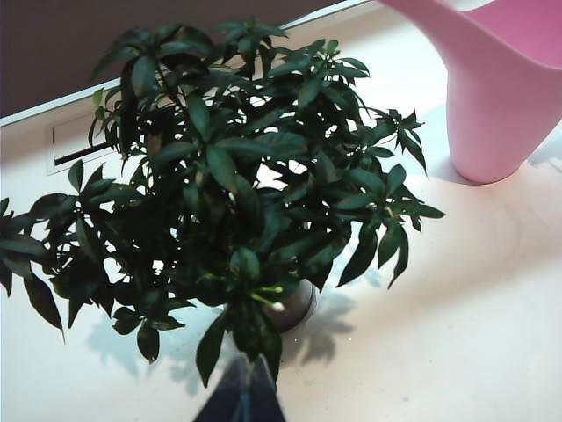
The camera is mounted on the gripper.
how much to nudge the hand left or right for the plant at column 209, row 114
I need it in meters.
0.025 meters left

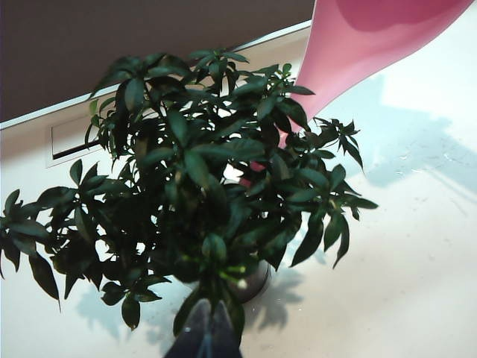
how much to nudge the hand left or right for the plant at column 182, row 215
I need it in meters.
0.022 meters left

